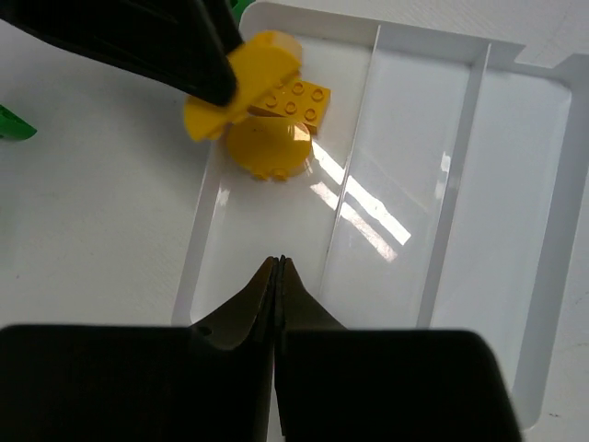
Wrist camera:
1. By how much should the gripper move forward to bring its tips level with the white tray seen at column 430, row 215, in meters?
0.105 m
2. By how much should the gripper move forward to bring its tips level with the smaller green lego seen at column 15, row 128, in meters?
0.174 m
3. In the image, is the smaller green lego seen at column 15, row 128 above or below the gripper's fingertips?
above
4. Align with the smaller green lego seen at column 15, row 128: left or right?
left
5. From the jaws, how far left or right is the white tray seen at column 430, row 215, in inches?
4.4 in right
